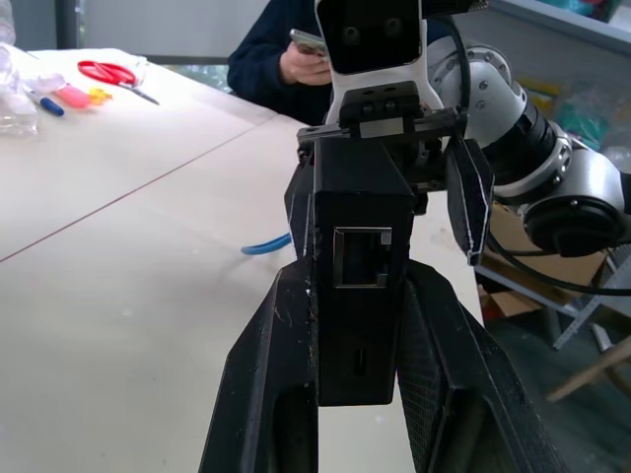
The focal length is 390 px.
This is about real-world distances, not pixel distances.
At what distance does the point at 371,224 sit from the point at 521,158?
221 millimetres

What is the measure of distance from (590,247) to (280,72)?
637 mm

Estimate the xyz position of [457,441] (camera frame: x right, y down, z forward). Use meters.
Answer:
(0.022, 0.033, 0.062)

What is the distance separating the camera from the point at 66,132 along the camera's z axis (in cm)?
41.7

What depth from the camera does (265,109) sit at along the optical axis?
751 mm

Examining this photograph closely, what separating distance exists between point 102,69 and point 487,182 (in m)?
0.65

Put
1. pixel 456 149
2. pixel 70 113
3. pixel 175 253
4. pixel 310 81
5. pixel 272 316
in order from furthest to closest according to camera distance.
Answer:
1. pixel 310 81
2. pixel 70 113
3. pixel 175 253
4. pixel 456 149
5. pixel 272 316

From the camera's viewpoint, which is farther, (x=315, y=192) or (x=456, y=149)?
(x=456, y=149)

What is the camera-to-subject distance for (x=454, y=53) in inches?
9.02

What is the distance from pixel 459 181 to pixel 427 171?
0.092ft

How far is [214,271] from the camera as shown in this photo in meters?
0.31

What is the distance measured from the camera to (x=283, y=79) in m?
0.76

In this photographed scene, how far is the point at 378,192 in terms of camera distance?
0.260ft

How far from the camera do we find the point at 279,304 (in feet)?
0.24

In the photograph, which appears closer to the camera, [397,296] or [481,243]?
[397,296]

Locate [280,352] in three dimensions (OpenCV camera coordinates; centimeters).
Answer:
(-0.6, 1.8, 6.2)

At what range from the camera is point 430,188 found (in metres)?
0.16
